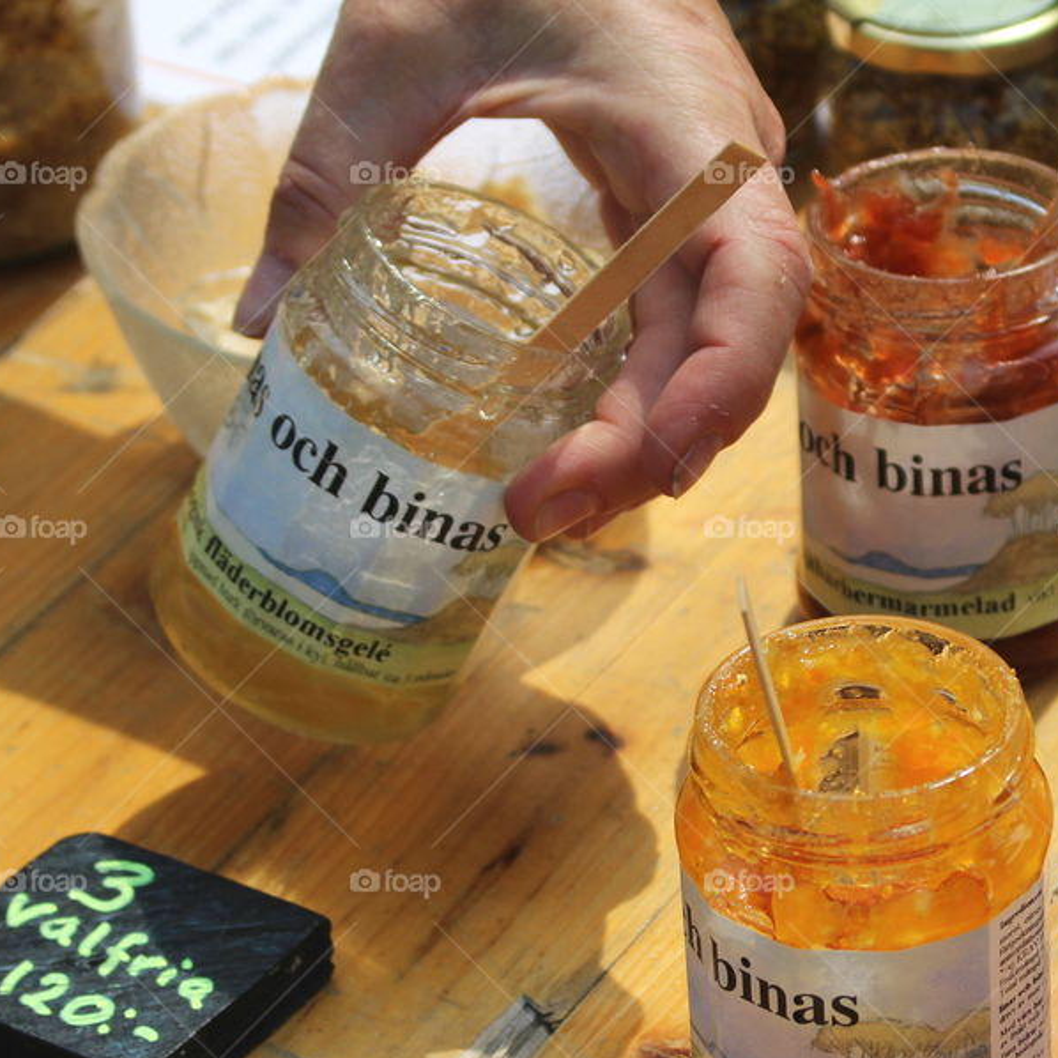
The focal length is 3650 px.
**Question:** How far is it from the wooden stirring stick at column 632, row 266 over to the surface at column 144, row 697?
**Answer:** Measured in 3D, the distance from the wooden stirring stick at column 632, row 266 to the surface at column 144, row 697 is 19.1 centimeters.

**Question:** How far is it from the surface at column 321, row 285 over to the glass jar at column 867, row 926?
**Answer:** Measured in 3D, the distance from the surface at column 321, row 285 to the glass jar at column 867, row 926 is 20.3 centimeters.

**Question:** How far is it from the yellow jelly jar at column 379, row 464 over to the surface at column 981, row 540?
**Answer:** Measured in 3D, the distance from the yellow jelly jar at column 379, row 464 to the surface at column 981, row 540 is 13.4 centimeters.

